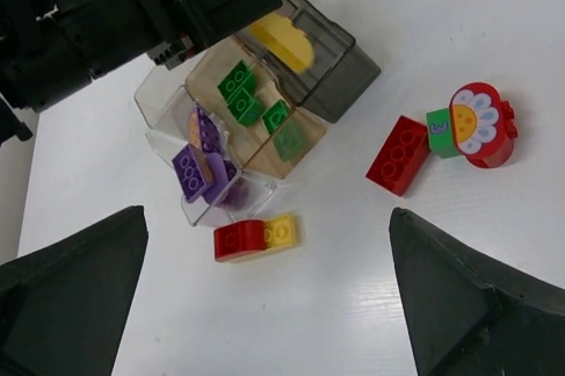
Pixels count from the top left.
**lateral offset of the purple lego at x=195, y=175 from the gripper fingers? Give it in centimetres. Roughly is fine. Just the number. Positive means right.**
-9

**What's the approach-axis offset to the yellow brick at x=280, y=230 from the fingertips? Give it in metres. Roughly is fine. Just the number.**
0.16

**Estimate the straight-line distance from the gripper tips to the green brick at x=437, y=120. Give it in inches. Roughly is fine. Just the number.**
10

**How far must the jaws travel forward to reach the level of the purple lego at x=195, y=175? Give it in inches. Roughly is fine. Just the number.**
9

